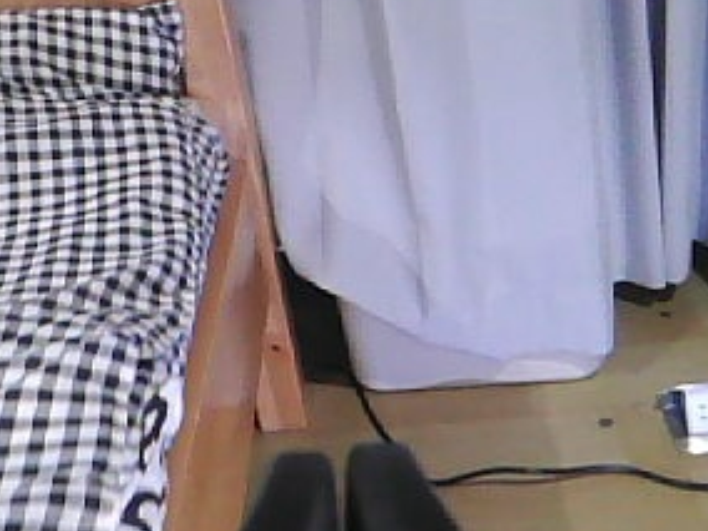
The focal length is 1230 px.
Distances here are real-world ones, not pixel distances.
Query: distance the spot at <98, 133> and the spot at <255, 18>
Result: about 1.1 ft
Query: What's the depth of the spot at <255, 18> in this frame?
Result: about 4.6 ft
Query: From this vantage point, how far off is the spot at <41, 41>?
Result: about 4.2 ft
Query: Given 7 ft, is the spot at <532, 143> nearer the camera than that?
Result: yes
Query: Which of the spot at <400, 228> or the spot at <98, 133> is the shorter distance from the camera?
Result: the spot at <98, 133>
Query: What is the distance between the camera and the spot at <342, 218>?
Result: about 4.8 ft
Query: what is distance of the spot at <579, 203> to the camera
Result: about 4.9 ft
